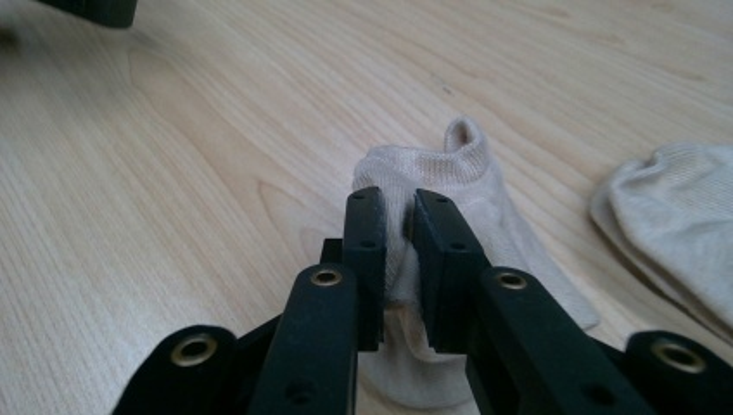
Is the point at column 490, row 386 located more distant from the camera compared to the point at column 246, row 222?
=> No
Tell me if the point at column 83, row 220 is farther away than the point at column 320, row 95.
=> No
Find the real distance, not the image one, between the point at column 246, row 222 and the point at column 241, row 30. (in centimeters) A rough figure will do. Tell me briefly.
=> Around 14 centimetres.
